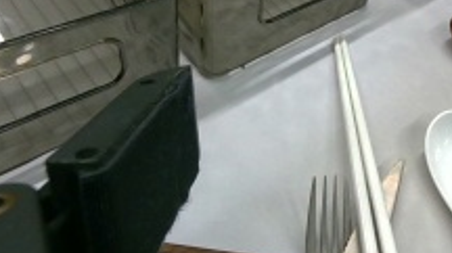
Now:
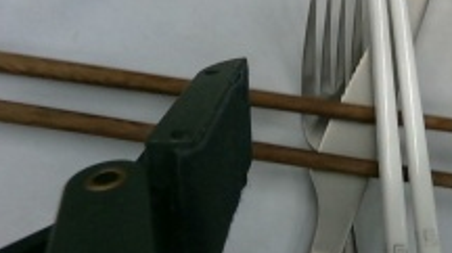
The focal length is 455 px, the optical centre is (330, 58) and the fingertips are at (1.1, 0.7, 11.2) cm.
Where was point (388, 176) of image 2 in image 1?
out of view
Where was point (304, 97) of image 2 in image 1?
out of view
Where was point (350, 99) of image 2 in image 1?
out of view
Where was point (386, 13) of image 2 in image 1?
[367, 200]
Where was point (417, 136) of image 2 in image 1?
out of view
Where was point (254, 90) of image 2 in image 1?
out of view
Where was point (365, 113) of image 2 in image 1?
out of view
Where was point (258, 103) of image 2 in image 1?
out of view
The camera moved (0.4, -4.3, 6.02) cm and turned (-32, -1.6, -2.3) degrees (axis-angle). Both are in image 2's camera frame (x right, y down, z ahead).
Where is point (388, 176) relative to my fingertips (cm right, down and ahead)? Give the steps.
Match in image 1: out of view, so can't triangulate
Depth ~ 15.4 cm
Right of the camera = (x - centre x) * depth / focal length = (388 - 330) * 15.4 / 455 = 2.0 cm
Down from the camera = (y - centre y) * depth / focal length = (176 - 58) * 15.4 / 455 = 4.0 cm
Offset = (right, down, depth) - fingertips = (2.0, 4.0, 15.4) - (1.1, 0.7, 11.2) = (0.9, 3.3, 4.2) cm
Between the fingers? no
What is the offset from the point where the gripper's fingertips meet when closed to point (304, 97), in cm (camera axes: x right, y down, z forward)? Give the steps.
Match in image 1: out of view, so can't triangulate
Depth ~ 16.1 cm
Right of the camera = (x - centre x) * depth / focal length = (304 - 330) * 16.1 / 455 = -0.9 cm
Down from the camera = (y - centre y) * depth / focal length = (97 - 58) * 16.1 / 455 = 1.4 cm
Offset = (right, down, depth) - fingertips = (-0.9, 1.4, 16.1) - (1.1, 0.7, 11.2) = (-2.0, 0.7, 4.9) cm
Between the fingers? no
